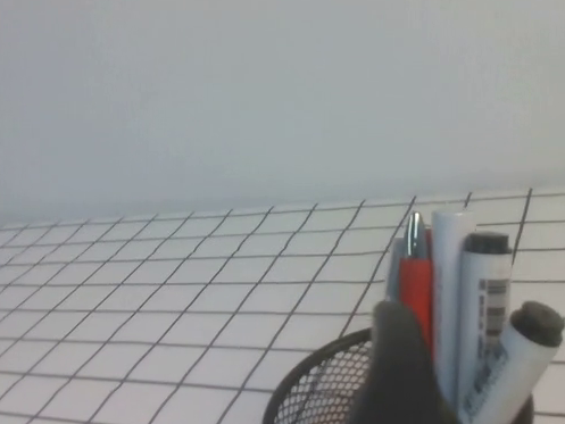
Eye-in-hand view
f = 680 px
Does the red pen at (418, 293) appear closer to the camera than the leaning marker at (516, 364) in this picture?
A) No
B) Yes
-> A
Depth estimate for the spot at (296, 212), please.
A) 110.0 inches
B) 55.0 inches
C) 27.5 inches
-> C
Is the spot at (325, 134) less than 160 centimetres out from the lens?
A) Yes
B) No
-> A
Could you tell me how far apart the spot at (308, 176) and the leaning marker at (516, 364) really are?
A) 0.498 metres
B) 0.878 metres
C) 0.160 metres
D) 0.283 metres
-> A
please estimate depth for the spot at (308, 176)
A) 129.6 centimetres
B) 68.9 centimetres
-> B
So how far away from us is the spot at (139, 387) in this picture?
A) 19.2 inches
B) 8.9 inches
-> A
